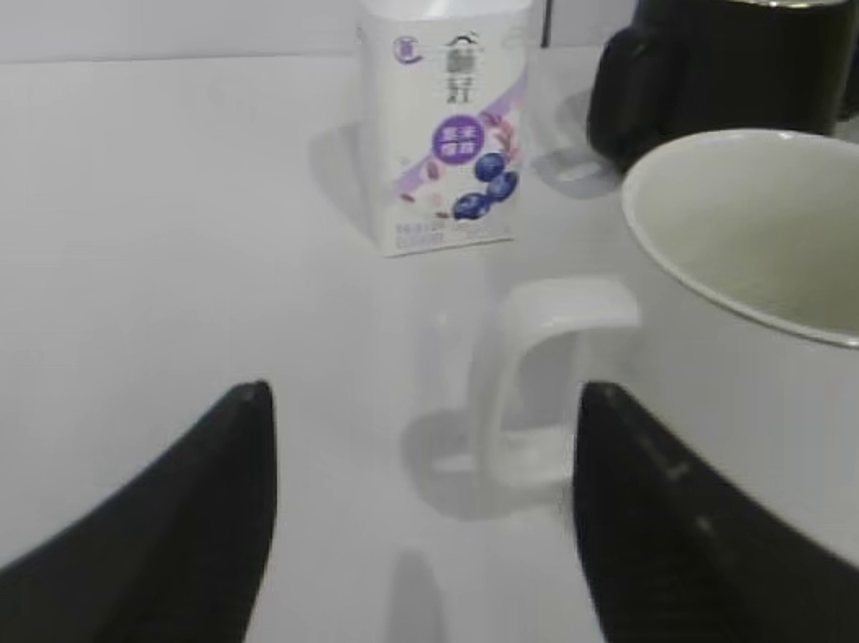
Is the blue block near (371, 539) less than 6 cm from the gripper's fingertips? I can't find the blue block in this picture.
